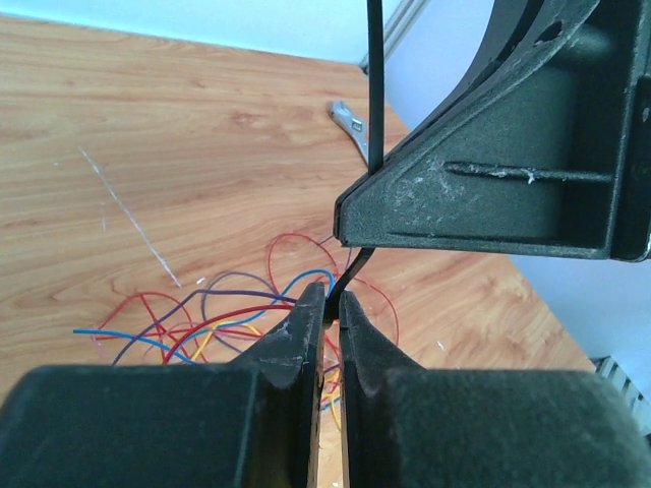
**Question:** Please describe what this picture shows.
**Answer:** The picture shows black gripper jaws near a thin black strand and a black angular part, above a wood-grain surface on which a tangle of coloured wires and a metal tool lie.

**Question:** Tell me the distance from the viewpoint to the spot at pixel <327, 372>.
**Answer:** About 10.7 cm.

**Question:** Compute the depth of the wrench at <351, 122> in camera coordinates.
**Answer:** About 63.5 cm.

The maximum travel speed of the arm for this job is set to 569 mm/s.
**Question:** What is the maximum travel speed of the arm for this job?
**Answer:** The maximum travel speed of the arm for this job is 569 mm/s.

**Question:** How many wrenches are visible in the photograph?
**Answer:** One wrench.

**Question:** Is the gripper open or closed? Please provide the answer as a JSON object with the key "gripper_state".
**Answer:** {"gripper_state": "closed"}

